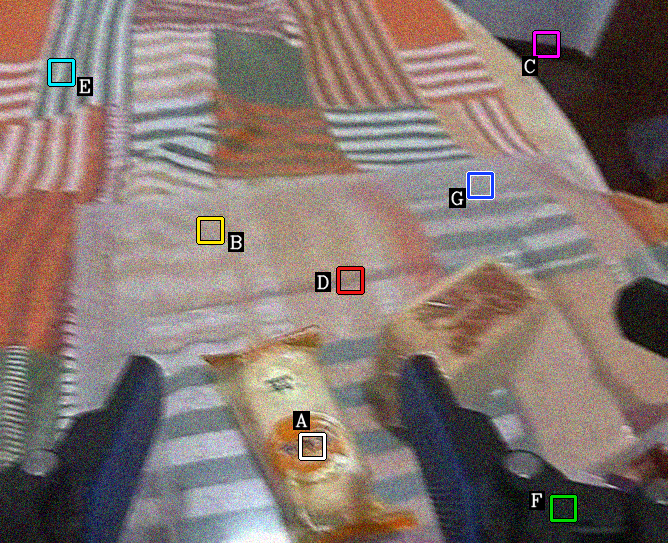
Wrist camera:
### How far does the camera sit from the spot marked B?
The spot marked B sits about 293 millimeters away.

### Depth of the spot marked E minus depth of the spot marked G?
By about 66 millimeters.

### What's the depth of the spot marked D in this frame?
I'd say 275 millimeters.

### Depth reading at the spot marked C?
It's 2007 millimeters away.

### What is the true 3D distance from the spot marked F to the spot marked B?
It's about 260 millimeters.

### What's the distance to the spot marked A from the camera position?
It's 183 millimeters away.

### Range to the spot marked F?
Close to 67 millimeters.

